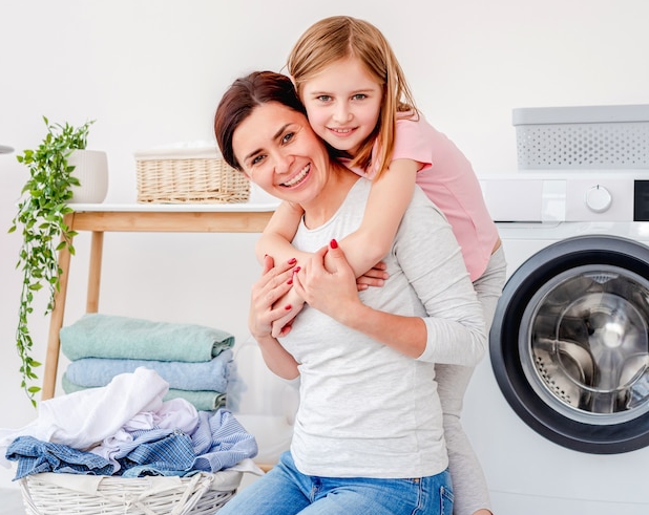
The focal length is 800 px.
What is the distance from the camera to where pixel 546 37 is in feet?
7.62

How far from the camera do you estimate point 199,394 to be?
1937 millimetres

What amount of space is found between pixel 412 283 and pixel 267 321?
217mm

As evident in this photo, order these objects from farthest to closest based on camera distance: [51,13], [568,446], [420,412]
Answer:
1. [51,13]
2. [568,446]
3. [420,412]

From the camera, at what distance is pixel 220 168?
2039 millimetres

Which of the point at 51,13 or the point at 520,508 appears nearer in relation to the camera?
the point at 520,508

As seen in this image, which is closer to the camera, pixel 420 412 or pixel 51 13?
pixel 420 412

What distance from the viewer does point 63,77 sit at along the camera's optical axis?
8.93ft

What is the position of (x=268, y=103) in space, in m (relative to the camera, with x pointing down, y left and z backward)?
(-0.22, 0.08, -1.15)

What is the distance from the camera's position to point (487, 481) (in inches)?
68.5

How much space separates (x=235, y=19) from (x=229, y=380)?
3.91 feet

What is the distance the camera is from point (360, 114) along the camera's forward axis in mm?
1153

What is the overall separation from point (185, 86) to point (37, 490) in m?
1.48

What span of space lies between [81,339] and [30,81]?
115 centimetres

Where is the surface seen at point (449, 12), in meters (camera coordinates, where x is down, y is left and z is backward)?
(-0.73, -0.37, -2.38)

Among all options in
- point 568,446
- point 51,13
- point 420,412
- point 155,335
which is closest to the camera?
point 420,412

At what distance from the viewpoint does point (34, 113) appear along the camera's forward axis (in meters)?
2.75

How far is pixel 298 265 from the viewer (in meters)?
1.15

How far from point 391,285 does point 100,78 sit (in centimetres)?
189

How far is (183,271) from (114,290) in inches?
10.3

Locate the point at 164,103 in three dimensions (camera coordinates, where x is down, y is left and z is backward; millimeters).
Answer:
(-508, 527, -2621)

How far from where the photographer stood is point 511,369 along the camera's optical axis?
1690 mm

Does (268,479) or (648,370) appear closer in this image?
(268,479)
